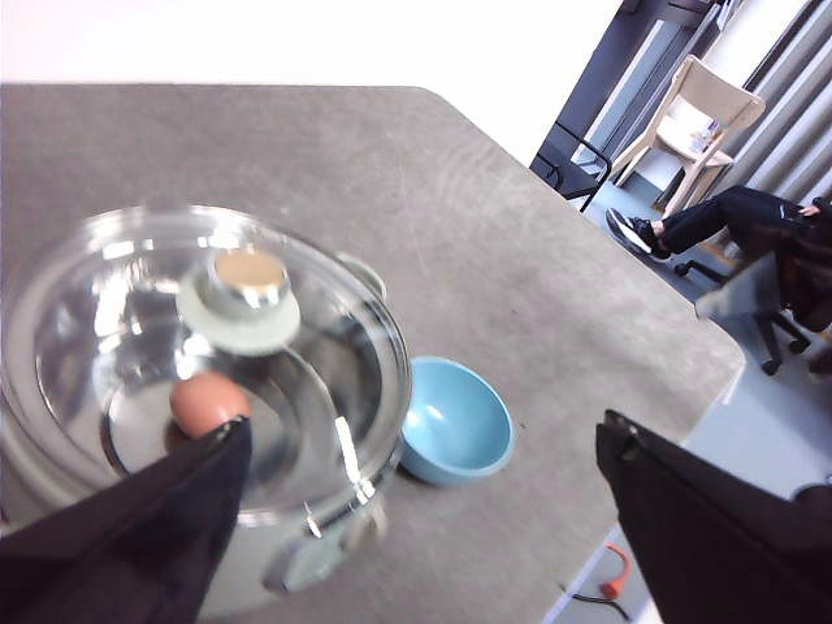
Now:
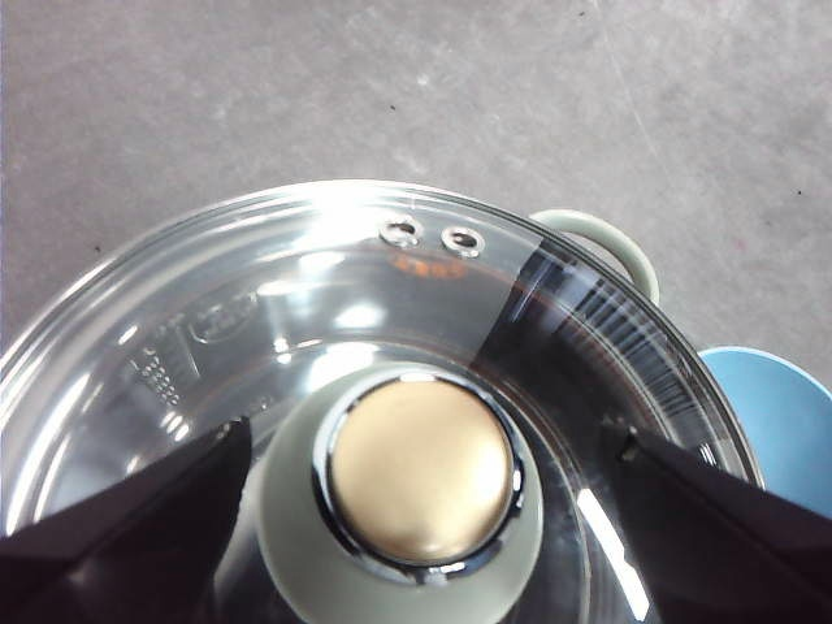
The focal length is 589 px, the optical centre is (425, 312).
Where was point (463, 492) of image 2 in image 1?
[266, 287]
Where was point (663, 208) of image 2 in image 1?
[427, 304]
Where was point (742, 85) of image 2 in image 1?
[488, 251]
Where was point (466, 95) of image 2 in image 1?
[311, 223]
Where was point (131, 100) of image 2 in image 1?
[79, 182]
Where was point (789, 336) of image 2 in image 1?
[493, 382]
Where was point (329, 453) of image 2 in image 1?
[214, 266]
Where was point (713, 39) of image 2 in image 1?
[474, 224]
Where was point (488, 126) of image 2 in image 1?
[323, 242]
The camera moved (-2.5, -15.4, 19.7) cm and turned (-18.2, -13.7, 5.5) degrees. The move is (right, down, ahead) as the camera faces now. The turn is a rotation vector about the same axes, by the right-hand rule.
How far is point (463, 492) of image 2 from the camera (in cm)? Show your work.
Match in image 1: (266, 287)
Lens distortion: small
Without the rotation = (266, 287) rotated by (18.2, 13.7, -5.5) degrees = (395, 104)
Shift in y = 104 - 492 = -388 px
Pixels from centre = 104 - 312 = -208 px
Depth = (focal length * move down - pixels from centre * move ahead) / shift = (589 * (-15.4) - (-208) * 19.7) / (-388) = (-9070.6 - (-4097.6)) / (-388) = -4973 / (-388) = 12.8 cm
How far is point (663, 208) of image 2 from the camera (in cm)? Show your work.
Match in image 1: (427, 304)
Lens distortion: small
Without the rotation = (427, 304) rotated by (18.2, 13.7, -5.5) degrees = (566, 98)
Shift in y = 98 - 208 = -110 px
Pixels from centre = 98 - 312 = -214 px
Depth = (focal length * move down - pixels from centre * move ahead) / shift = (589 * (-15.4) - (-214) * 19.7) / (-110) = (-9070.6 - (-4215.8)) / (-110) = -4854.8 / (-110) = 44.1 cm
